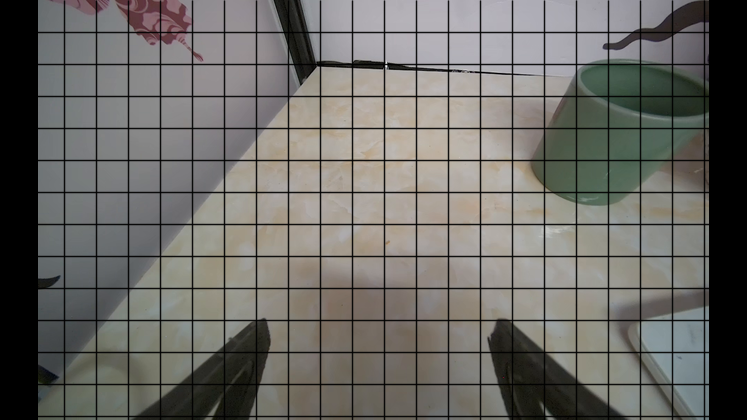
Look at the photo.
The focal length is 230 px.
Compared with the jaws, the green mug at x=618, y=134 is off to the right.
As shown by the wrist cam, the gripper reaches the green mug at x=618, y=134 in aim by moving up.
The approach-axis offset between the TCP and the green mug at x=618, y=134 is 94 millimeters.
